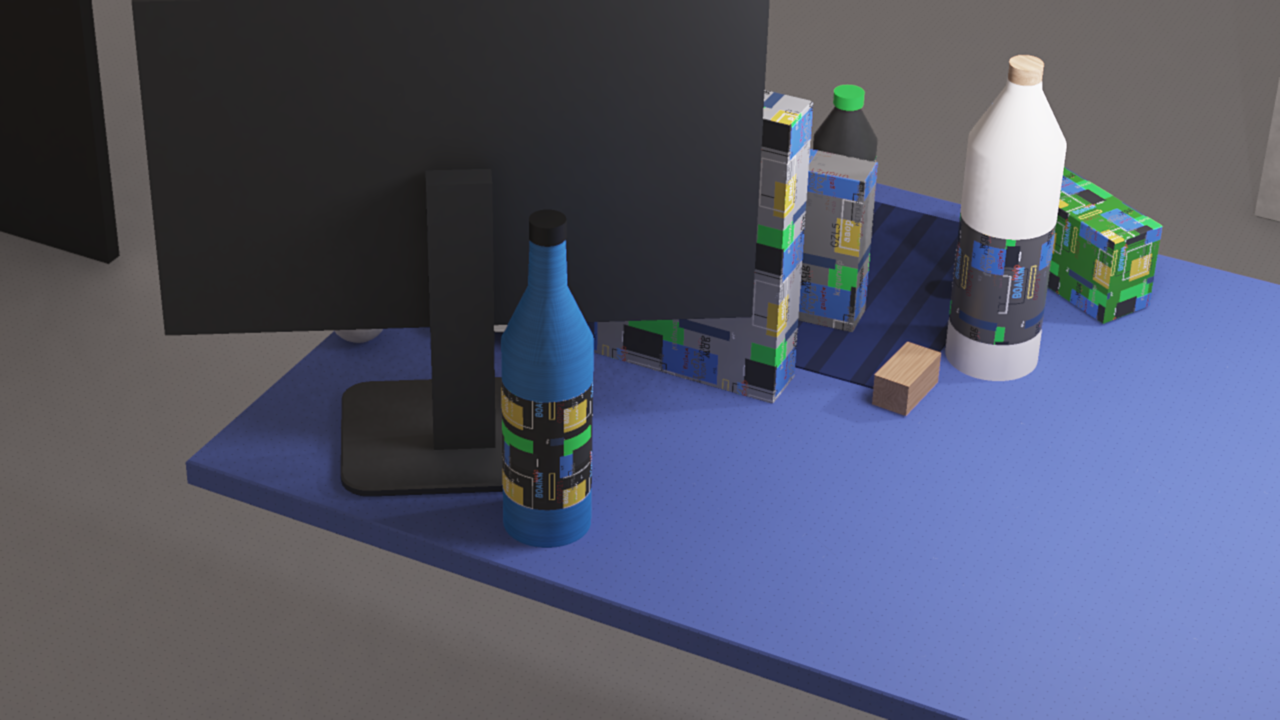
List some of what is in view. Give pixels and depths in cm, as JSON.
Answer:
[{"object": "bottle", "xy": [547, 400], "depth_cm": 201.4}]

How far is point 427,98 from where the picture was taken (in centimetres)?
203.4

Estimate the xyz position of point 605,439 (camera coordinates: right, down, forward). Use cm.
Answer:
(-3.1, 7.2, 223.3)

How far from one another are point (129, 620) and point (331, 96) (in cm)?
156.0

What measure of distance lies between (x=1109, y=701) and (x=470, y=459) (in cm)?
60.0

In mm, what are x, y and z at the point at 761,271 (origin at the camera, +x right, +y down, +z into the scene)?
(109, -79, 2216)

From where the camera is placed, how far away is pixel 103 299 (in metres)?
4.092

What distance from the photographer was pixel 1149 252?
2397 millimetres

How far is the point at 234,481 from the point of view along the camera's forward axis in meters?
2.177

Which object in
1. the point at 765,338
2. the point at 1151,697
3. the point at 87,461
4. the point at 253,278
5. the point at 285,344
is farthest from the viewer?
the point at 285,344

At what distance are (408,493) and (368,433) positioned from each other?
91 mm

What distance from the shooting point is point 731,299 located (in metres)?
2.170

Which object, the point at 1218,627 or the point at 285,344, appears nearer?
the point at 1218,627

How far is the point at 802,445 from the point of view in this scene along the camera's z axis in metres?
2.232

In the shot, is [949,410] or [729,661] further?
[949,410]

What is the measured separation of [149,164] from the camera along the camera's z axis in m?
2.043

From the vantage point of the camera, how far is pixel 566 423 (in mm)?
2032

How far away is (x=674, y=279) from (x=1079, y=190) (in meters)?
0.507
